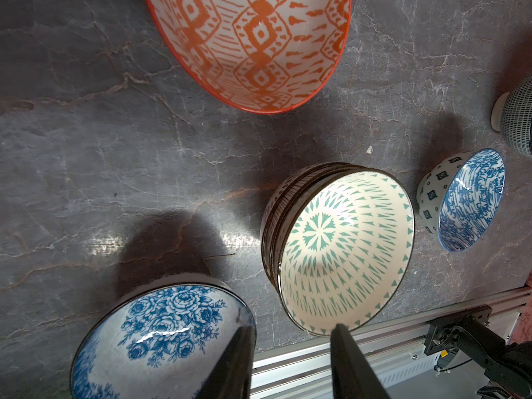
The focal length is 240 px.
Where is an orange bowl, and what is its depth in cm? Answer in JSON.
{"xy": [257, 46], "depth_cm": 17.5}
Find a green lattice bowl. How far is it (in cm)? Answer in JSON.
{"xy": [339, 245], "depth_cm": 21.8}
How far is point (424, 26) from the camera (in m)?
0.245
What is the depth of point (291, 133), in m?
0.217
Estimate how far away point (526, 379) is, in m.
0.331
